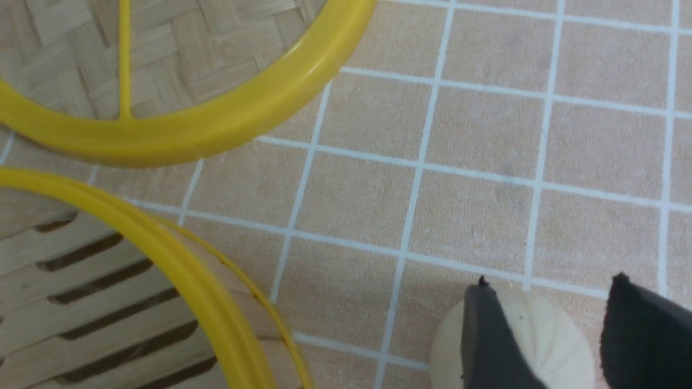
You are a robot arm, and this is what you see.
Prompt: Any idea how far the surface at (503, 126) is from the surface at (160, 200)? I need it in inches. Digits only.
Response: 6.2

Prompt: Which is at less depth: the surface at (503, 126) or the surface at (183, 240)?
Response: surface at (183, 240)

Prompt: What's the range from the camera to the surface at (263, 206)? I need it in inches. Digits only.
Response: 8.5

Prompt: Estimate the camera's range to the surface at (487, 74). I need it in inches. Digits only.
Response: 8.8

Prompt: Let me check the distance from the surface at (487, 74) to the surface at (314, 347). I need it in inches. Digits only.
Response: 5.6

